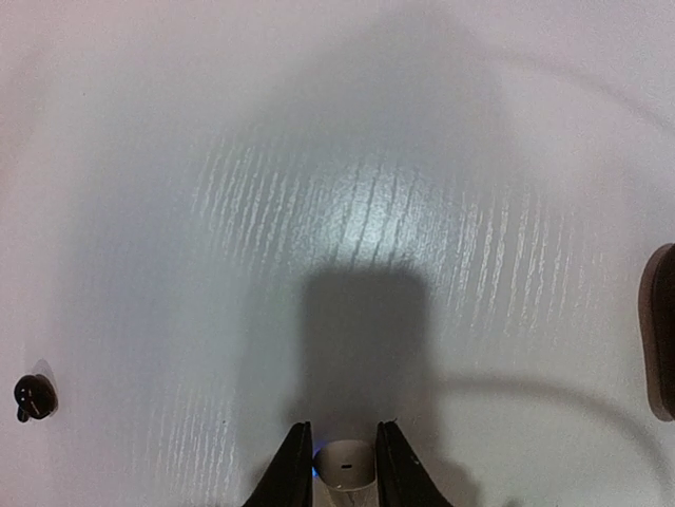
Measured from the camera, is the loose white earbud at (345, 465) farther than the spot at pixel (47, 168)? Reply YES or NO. NO
